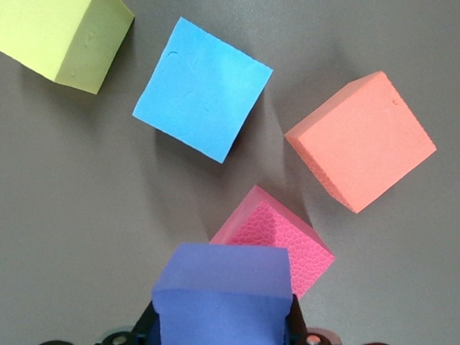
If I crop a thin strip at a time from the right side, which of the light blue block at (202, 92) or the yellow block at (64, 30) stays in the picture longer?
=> the yellow block
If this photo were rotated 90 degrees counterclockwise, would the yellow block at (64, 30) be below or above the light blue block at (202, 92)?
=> below
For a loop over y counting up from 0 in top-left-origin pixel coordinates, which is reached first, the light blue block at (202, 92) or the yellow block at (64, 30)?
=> the yellow block
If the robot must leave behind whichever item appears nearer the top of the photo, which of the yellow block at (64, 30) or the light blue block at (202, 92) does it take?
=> the light blue block
